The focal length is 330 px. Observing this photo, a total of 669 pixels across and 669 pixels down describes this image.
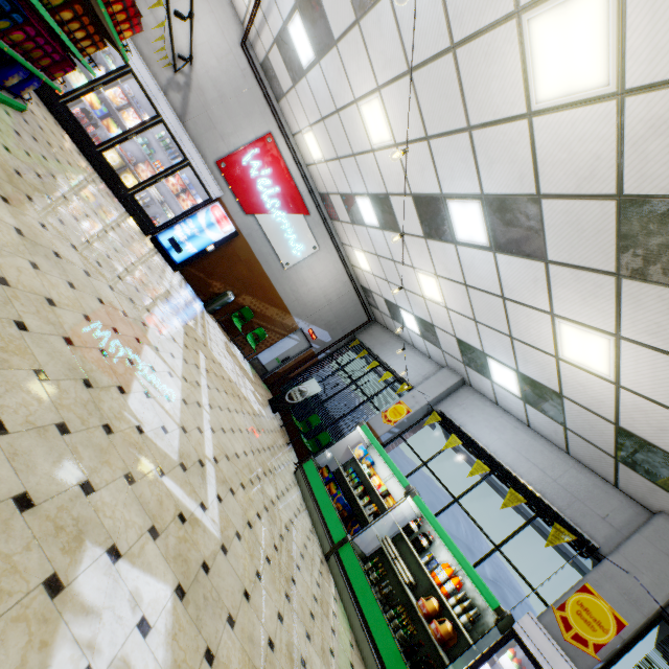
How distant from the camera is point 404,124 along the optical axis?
5352mm

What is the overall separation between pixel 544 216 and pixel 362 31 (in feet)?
12.7

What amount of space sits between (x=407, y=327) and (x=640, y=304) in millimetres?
7112

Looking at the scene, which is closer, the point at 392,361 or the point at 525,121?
the point at 525,121

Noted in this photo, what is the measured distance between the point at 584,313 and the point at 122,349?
569 centimetres

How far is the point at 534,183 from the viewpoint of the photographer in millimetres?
3938

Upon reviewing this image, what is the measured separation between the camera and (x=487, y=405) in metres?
8.30

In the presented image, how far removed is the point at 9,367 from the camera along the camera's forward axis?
2162 millimetres

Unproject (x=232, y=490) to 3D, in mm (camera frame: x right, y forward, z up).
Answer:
(-1276, 4188, -1956)

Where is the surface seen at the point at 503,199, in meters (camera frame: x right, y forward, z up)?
(2.25, 4.46, 1.81)

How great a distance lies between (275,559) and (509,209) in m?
5.42

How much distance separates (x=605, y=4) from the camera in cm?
256

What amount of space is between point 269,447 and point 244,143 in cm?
831

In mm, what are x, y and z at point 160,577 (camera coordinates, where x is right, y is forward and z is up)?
(-1180, 2268, -1648)

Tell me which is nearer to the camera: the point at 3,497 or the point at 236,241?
the point at 3,497

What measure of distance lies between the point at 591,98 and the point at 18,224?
5517 mm

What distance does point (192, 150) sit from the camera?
838 centimetres

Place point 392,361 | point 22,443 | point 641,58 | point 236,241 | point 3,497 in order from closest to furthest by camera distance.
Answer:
point 3,497, point 22,443, point 641,58, point 236,241, point 392,361

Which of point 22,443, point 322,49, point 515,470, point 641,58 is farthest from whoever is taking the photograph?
point 515,470

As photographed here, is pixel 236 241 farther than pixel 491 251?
Yes

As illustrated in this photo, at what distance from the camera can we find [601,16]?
262 centimetres

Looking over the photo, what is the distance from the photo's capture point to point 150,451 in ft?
10.0

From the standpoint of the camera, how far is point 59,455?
2.10 meters
